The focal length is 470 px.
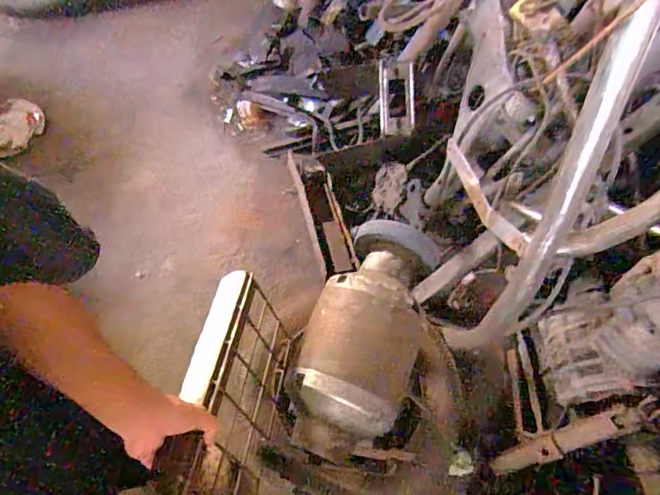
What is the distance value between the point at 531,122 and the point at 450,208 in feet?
0.865

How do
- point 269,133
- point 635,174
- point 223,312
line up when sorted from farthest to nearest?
point 269,133 > point 635,174 > point 223,312

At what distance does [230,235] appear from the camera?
1443mm

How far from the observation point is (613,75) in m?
0.703

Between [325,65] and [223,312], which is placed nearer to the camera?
[223,312]

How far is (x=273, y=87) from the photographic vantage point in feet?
5.060

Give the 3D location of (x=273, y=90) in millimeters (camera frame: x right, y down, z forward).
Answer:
(-189, -519, 1542)

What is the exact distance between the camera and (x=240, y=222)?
1452mm

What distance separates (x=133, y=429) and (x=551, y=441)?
36.29 inches

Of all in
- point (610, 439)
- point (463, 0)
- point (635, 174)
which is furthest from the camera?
point (463, 0)

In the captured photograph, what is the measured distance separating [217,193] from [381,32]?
2.185 feet

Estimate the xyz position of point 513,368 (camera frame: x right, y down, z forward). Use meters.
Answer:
(0.413, 0.274, 1.101)

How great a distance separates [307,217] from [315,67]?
1.583 feet

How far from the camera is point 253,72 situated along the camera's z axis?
5.400 ft

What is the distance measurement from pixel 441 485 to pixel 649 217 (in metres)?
0.710

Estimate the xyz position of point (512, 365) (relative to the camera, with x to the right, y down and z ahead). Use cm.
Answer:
(41.2, 26.7, 110.2)

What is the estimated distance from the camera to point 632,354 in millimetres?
954

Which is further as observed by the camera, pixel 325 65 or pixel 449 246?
pixel 325 65

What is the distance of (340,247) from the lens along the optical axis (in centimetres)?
134.2

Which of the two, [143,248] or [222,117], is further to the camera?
[222,117]

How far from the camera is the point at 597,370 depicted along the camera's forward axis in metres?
0.996

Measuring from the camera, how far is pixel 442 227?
120.2 cm

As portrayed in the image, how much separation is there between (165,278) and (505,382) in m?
0.957
